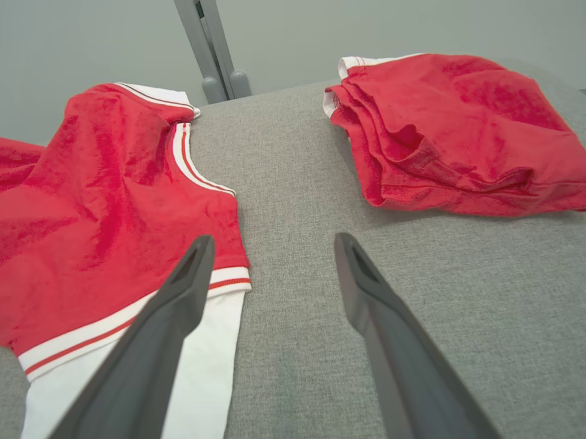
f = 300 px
Which is the closer of the two, the spot at pixel column 476, row 192 or the spot at pixel column 81, row 57?
=> spot at pixel column 476, row 192
What's the depth to the spot at pixel column 483, row 161? [millimetres]
=> 222
Tell me how far into the scene the spot at pixel column 380, row 113 sits, measured from the camera. [millimetres]
=> 223
Give me the range from the camera to the spot at pixel column 279, row 272. [millimetres]
=> 209
So how far away from us is the spot at pixel column 113, row 294 in this picture? [millimetres]
=> 203
How far back from the lens is the spot at pixel column 268, row 169? [millimetres]
=> 272
What is the Euclidean distance between the spot at pixel column 476, row 192 and the spot at pixel column 380, row 113? [millimetres]
=> 84
